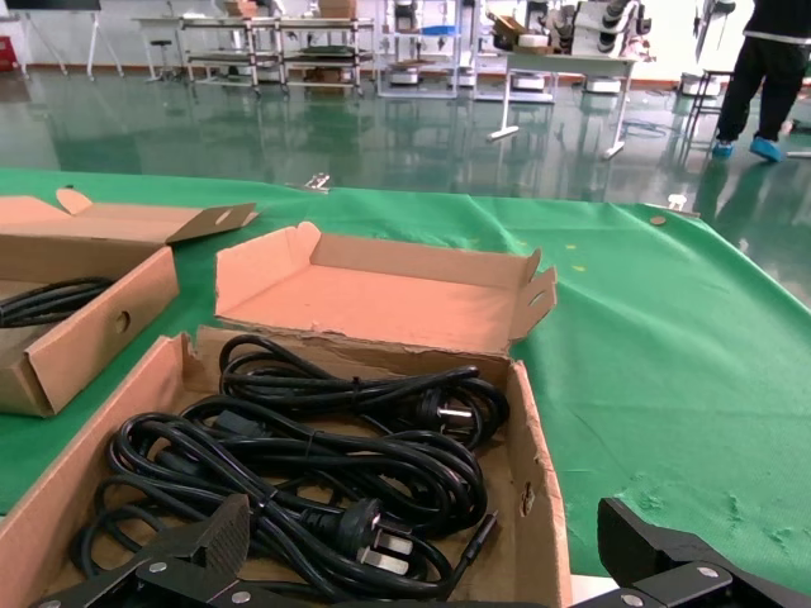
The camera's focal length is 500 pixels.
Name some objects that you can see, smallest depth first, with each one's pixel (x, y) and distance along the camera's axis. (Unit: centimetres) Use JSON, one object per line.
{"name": "black power cable", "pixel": [398, 516], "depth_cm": 27.4}
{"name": "black power cable", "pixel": [458, 403], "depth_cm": 31.5}
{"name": "open cardboard box", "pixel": [42, 367], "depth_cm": 32.5}
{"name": "black power cable", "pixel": [56, 302], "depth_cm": 42.1}
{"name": "open cardboard box", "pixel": [350, 307], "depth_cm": 44.4}
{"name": "white folding table", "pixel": [597, 66], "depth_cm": 284.3}
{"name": "open cardboard box", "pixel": [507, 27], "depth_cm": 304.2}
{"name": "black stool", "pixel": [698, 108], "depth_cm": 404.7}
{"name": "metal shelf cart", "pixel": [483, 61], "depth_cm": 464.6}
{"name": "metal shelf cart", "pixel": [342, 50], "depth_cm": 465.8}
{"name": "metal shelf cart", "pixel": [401, 63], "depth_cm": 466.2}
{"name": "white folding table", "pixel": [167, 22], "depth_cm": 473.1}
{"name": "metal shelf cart", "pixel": [246, 55], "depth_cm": 473.2}
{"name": "black stool", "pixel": [165, 72], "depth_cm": 500.1}

